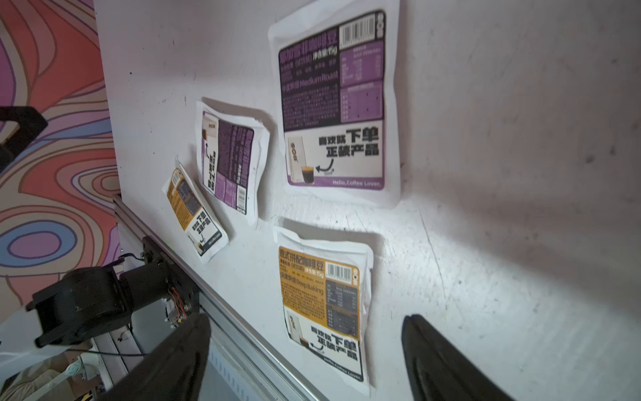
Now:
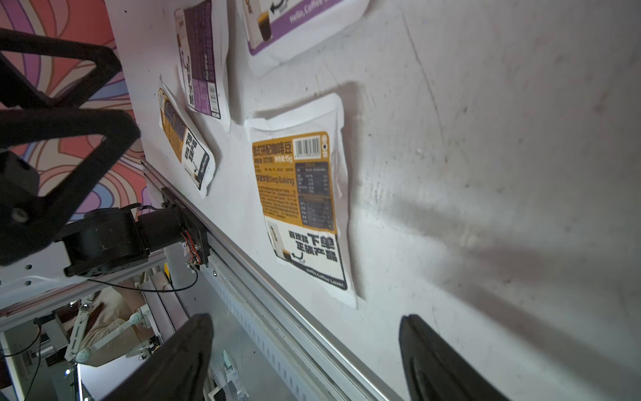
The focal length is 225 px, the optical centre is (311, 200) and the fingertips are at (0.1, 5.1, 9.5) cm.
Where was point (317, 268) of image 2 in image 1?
[336, 360]
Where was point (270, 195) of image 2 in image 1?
[295, 293]
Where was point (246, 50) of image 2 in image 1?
[283, 176]
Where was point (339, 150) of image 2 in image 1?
[366, 281]
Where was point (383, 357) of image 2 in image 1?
out of view
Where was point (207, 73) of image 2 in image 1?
[239, 178]
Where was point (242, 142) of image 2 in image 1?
[263, 234]
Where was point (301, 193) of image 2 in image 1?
[330, 303]
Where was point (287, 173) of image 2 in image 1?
[317, 284]
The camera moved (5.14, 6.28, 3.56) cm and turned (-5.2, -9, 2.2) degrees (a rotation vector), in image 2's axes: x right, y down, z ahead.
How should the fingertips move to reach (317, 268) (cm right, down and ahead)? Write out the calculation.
Match in image 1: (336, 360)
Lens distortion: small, but non-square pixels can throw off triangulation
Depth by eye ~ 15.9 cm
Right of the camera ~ 0.5 cm
Down from the camera ~ 4.5 cm
Offset = (right, down, depth) - fingertips = (0.5, 4.5, 15.9) - (0.1, 5.1, 9.5) = (0.4, -0.6, 6.4) cm
Would closing now pinch that exact spot? no
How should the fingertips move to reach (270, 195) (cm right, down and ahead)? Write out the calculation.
Match in image 1: (295, 293)
Lens distortion: small, but non-square pixels can throw off triangulation
Depth by eye ~ 17.4 cm
Right of the camera = (x - centre x) * depth / focal length = (270 - 311) * 17.4 / 225 = -3.2 cm
Down from the camera = (y - centre y) * depth / focal length = (195 - 200) * 17.4 / 225 = -0.4 cm
Offset = (right, down, depth) - fingertips = (-3.2, -0.4, 17.4) - (0.1, 5.1, 9.5) = (-3.3, -5.5, 7.9) cm
Would closing now pinch that exact spot? no
